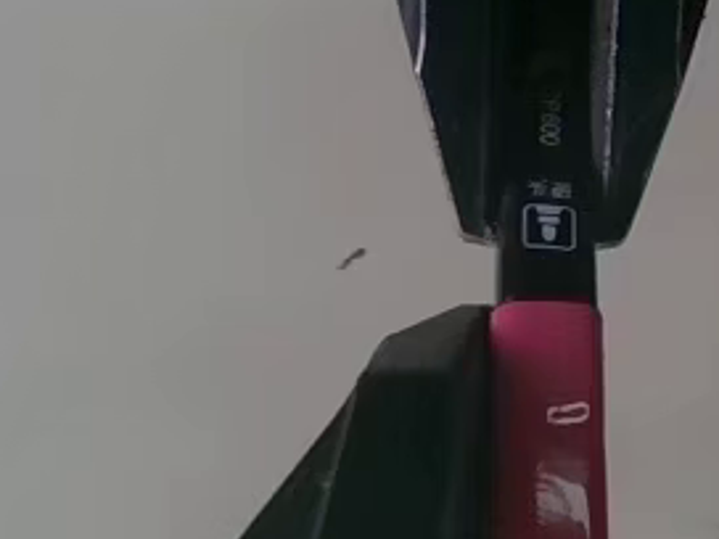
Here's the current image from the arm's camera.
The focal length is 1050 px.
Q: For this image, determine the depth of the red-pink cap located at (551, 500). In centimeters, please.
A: 9.1 cm
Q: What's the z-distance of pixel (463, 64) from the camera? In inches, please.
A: 3.9 in
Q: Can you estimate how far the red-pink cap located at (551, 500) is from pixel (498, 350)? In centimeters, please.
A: 1.6 cm
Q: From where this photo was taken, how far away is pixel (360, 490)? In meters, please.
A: 0.072 m
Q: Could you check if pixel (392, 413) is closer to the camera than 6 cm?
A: no
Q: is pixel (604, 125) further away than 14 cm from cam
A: no
